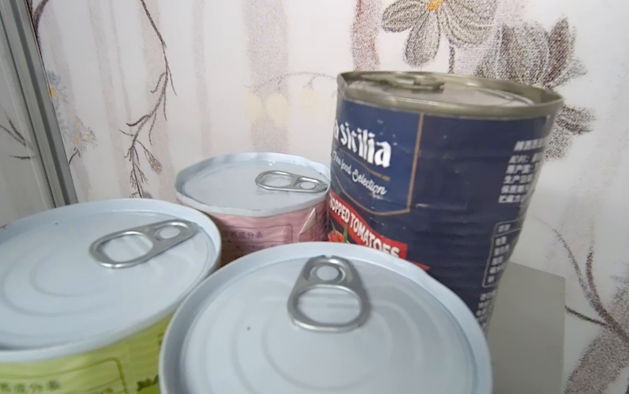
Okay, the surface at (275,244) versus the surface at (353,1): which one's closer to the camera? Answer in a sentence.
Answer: The surface at (275,244) is closer.
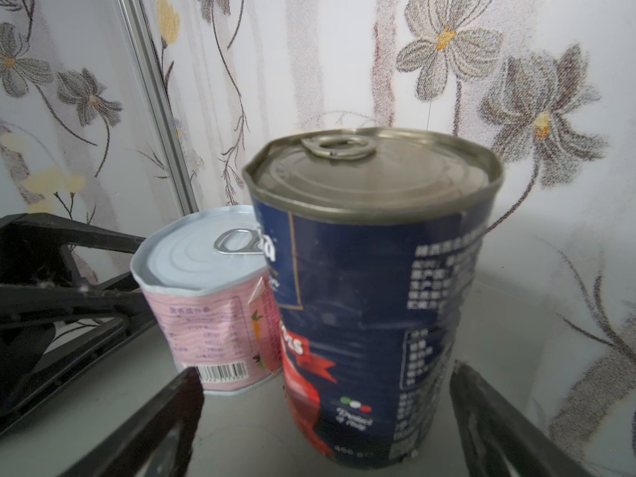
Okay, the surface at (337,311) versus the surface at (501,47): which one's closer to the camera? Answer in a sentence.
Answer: The surface at (337,311) is closer.
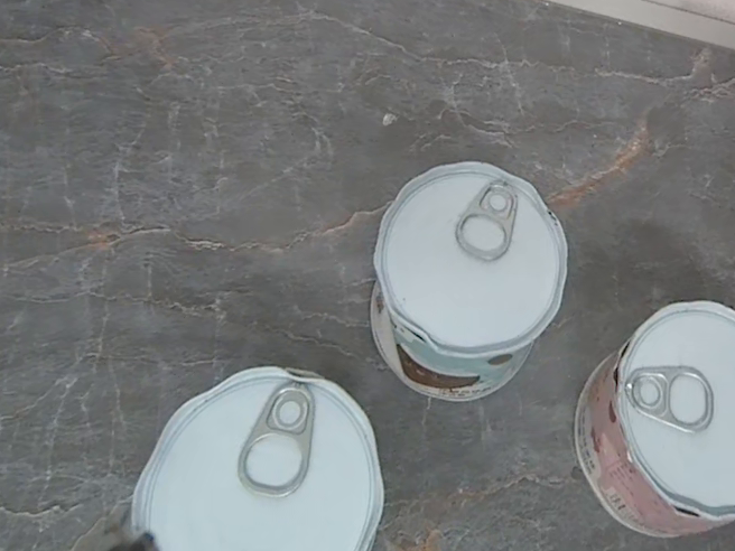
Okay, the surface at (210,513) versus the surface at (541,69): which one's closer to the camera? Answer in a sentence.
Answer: The surface at (210,513) is closer.
